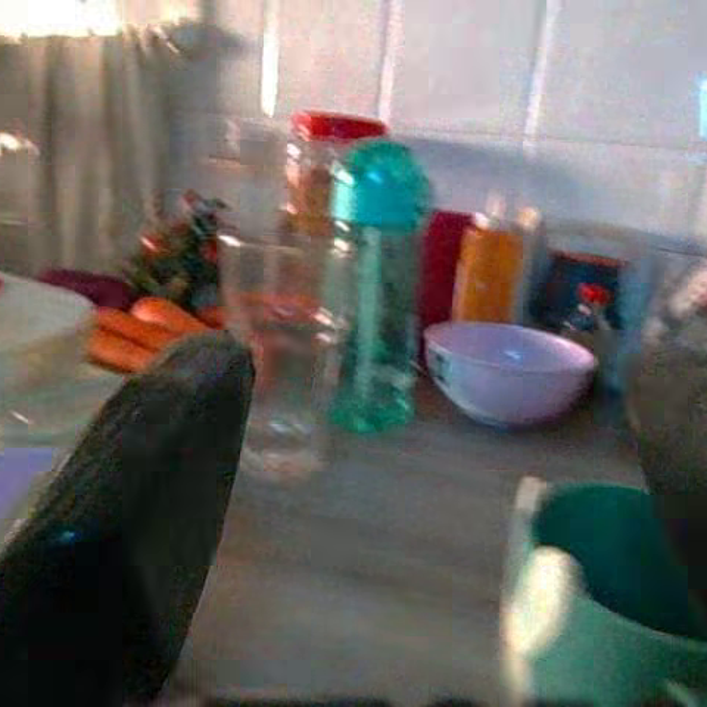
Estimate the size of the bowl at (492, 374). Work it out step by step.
Physical size ≈ 13.1 cm
Endpoints: (432, 374), (592, 374)
Size in the image = 592 - 432 = 160 px
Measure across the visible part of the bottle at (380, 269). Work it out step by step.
Physical size ≈ 21.7 cm
Endpoints: (380, 140), (380, 429)
Size in the image = 429 - 140 = 289 px
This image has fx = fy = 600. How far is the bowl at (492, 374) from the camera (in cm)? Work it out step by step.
Depth = focal length * physical size / size in the image = 600 * 13.1 / 160 = 49.1 cm
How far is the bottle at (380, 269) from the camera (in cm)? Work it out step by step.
Depth = focal length * physical size / size in the image = 600 * 21.7 / 289 = 45.1 cm
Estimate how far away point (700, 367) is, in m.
0.083
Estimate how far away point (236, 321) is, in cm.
36.7
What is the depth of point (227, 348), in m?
0.087
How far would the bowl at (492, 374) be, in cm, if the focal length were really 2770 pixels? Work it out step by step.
Depth = focal length * physical size / size in the image = 2770 * 13.1 / 160 = 226.8 cm
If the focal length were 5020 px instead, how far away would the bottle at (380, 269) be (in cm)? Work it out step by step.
Depth = focal length * physical size / size in the image = 5020 * 21.7 / 289 = 376.9 cm
